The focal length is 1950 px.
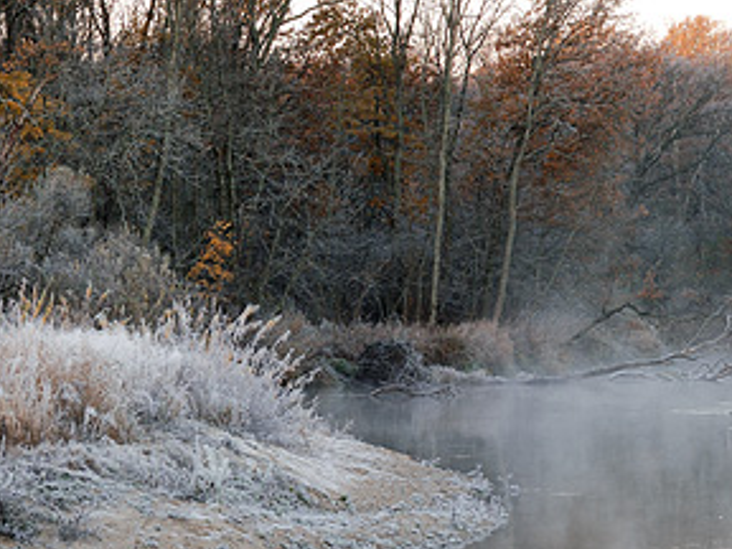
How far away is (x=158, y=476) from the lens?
45.2 ft

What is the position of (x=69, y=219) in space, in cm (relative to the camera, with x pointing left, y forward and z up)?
(511, 3386, 94)

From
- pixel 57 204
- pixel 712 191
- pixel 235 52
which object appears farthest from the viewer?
pixel 712 191

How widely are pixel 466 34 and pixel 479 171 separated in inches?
146

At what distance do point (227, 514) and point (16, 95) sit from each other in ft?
82.1

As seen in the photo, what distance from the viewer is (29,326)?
636 inches

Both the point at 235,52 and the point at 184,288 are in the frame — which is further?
the point at 235,52

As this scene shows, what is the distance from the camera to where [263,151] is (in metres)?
42.0

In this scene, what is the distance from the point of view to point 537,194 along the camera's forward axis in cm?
4773

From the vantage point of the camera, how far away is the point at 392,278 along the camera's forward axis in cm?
4544

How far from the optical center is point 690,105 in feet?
190

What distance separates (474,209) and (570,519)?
101ft

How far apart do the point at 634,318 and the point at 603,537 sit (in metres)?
34.5

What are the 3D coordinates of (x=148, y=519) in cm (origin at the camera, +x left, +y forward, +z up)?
(144, 1294, -162)

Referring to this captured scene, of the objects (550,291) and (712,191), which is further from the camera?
(712,191)

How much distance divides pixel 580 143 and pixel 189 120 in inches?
439

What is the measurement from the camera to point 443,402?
34109mm

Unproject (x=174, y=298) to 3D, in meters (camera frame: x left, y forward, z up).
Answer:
(3.14, 32.09, -0.40)

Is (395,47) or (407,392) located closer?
(407,392)

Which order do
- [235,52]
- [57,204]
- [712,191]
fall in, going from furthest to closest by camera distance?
1. [712,191]
2. [235,52]
3. [57,204]

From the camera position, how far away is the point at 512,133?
150 feet

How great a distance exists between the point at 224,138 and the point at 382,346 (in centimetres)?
658

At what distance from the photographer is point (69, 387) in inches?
579
